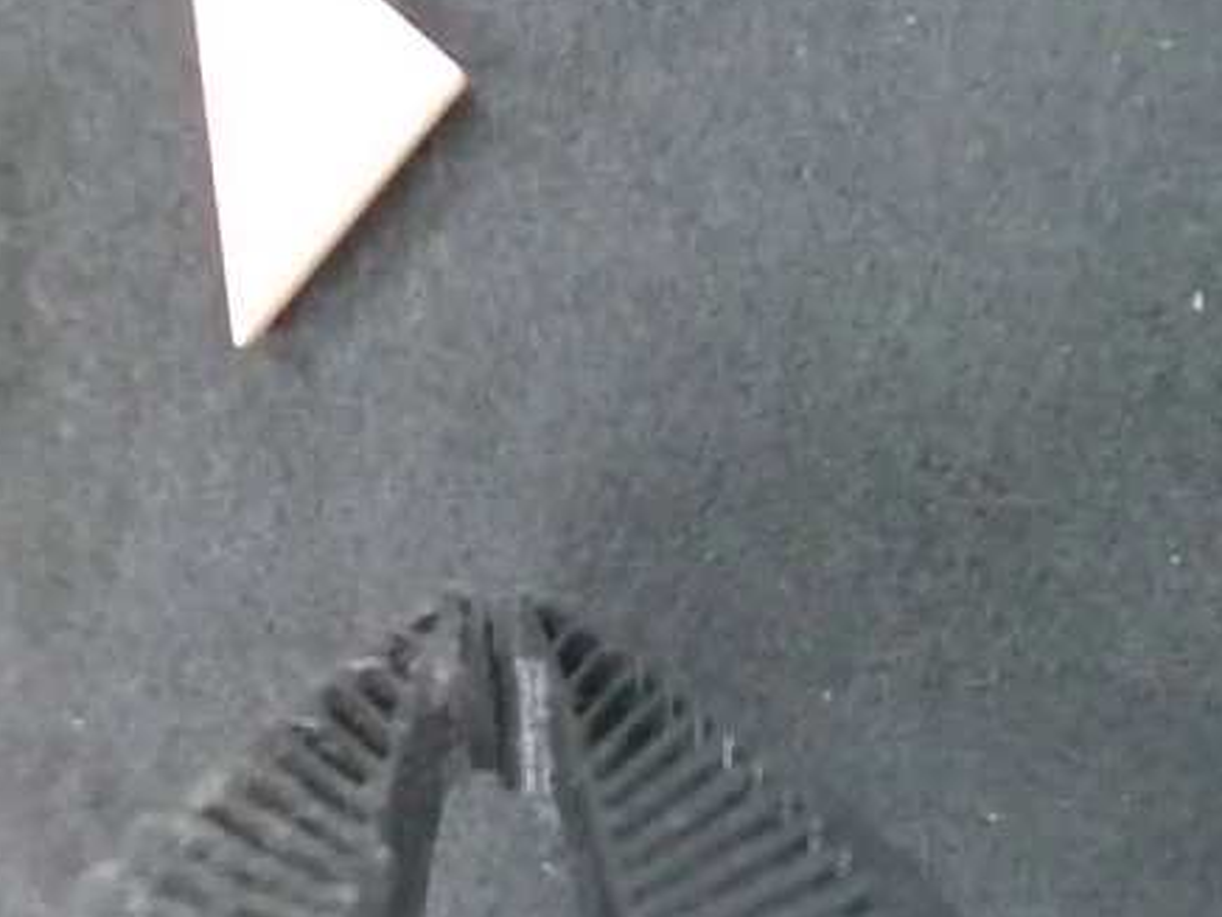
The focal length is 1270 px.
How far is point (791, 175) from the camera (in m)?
0.132
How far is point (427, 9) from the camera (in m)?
0.128
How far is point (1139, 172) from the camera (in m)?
0.133
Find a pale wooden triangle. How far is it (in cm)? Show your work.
Location: (298, 85)
Opposite edges: (203, 84), (448, 54)
Size in pixels = √((448 - 203)² + (84 - 54)²) = 247 px
Real size ≈ 2.3 cm
Depth = focal length · real size / size in pixels = 1270 · 2.3 / 247 = 11.8 cm
